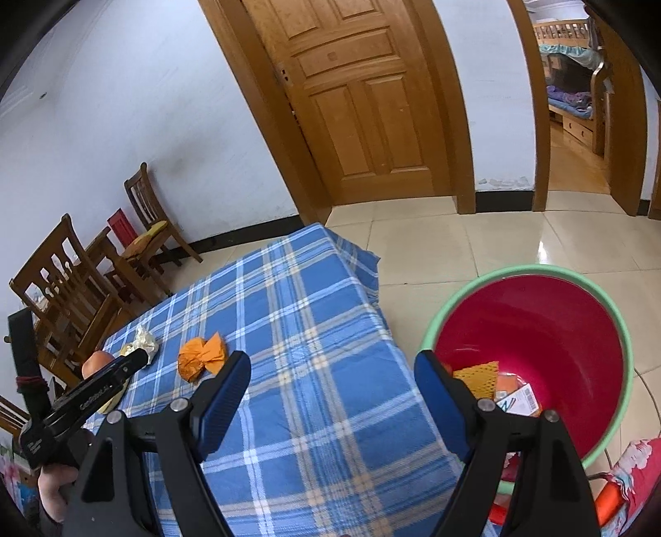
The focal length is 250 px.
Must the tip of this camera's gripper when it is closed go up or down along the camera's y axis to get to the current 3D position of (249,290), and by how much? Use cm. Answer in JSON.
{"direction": "up", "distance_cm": 3.2}

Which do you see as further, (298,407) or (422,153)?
(422,153)

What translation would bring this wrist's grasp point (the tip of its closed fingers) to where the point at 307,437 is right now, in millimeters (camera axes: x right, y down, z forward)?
(-20, 83, 46)

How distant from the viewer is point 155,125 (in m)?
1.076

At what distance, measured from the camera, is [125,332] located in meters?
0.395

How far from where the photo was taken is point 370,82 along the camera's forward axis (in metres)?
0.965

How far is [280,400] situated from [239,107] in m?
1.346

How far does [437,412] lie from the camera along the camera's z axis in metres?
0.082

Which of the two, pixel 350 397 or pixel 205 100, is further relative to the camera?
pixel 205 100

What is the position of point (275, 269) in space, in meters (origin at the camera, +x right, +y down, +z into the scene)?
(-0.078, -0.024, 0.353)

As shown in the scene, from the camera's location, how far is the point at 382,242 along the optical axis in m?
1.212

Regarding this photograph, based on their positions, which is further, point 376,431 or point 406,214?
point 406,214

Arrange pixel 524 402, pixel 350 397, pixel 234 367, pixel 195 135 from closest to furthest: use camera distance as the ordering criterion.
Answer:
pixel 234 367 < pixel 350 397 < pixel 524 402 < pixel 195 135

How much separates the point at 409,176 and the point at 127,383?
1.504 metres

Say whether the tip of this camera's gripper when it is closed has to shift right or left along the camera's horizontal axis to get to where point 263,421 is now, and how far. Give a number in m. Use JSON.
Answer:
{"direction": "left", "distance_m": 0.061}

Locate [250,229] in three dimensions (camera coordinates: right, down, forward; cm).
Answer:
(-54.2, -38.8, 161.8)

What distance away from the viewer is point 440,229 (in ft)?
3.736

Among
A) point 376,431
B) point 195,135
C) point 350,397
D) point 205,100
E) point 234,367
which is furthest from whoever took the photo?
point 195,135

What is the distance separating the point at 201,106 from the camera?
987mm

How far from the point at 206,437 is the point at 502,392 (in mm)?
414

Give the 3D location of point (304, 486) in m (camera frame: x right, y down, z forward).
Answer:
(-0.020, 0.148, 0.145)

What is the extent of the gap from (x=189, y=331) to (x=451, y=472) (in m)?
0.353

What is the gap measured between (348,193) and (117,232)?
6.607ft

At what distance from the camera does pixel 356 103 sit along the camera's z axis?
3.535 ft

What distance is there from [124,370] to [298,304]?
0.203 metres

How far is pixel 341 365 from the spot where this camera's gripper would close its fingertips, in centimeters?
9.1

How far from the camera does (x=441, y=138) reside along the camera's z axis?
1076 millimetres
